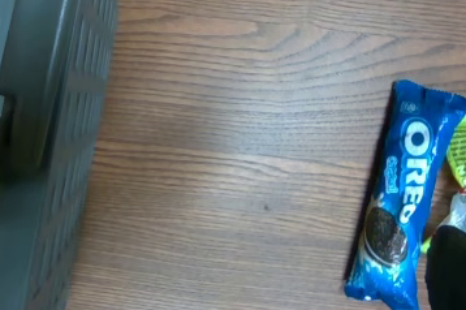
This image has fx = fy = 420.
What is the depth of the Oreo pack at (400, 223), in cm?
36.4
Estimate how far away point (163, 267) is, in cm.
38.5
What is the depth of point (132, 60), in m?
0.388
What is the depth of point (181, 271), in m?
0.385
